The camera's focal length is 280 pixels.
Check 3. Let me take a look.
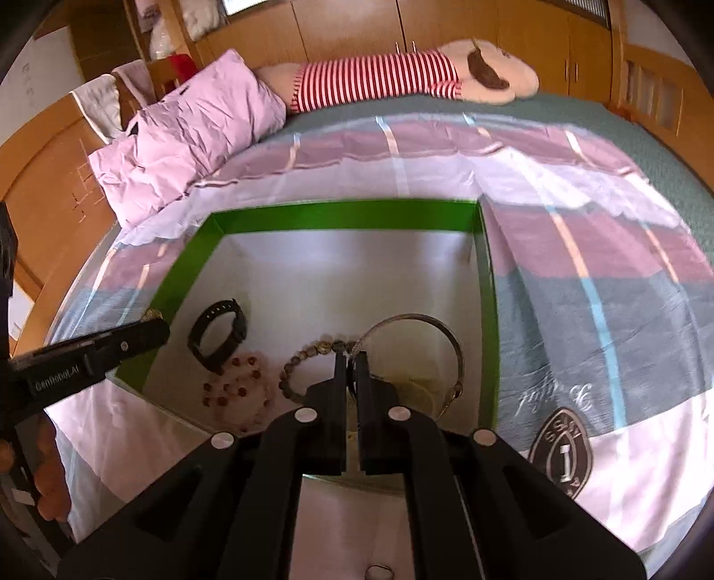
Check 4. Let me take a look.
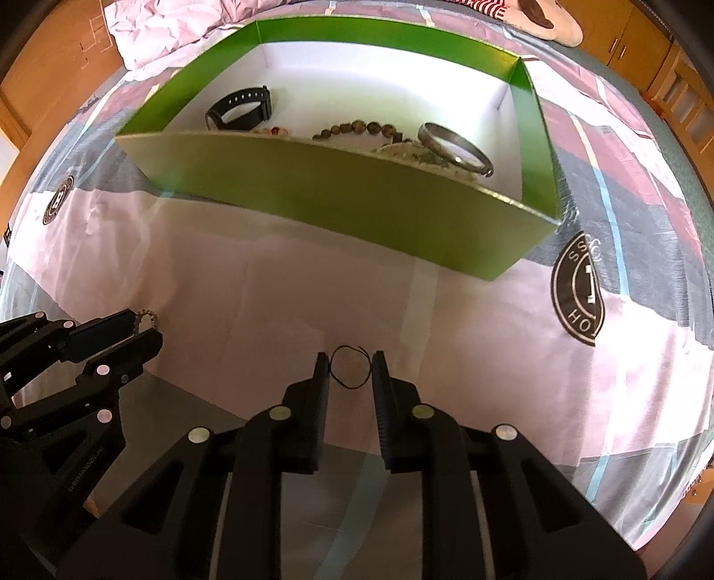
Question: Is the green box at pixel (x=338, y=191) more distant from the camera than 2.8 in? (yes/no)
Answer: Yes.

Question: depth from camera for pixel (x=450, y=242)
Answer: 5.1 in.

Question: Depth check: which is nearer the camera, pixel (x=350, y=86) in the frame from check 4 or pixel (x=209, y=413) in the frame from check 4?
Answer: Pixel (x=209, y=413) in the frame from check 4.

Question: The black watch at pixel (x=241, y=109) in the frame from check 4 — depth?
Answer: 8.1 in.

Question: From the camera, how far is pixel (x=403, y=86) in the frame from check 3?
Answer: 25.6 in.

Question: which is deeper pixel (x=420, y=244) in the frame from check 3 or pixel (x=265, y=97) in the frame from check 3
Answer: Pixel (x=265, y=97) in the frame from check 3.

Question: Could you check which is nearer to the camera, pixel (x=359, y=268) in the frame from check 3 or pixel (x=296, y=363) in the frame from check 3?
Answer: Pixel (x=296, y=363) in the frame from check 3.

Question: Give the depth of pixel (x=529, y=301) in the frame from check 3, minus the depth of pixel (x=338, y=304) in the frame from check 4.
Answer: 1.6 in.

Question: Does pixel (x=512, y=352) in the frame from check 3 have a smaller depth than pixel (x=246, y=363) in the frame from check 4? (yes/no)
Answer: No.

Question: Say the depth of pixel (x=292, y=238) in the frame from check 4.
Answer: 6.4 in.

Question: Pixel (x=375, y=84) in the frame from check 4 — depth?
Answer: 8.4 in.

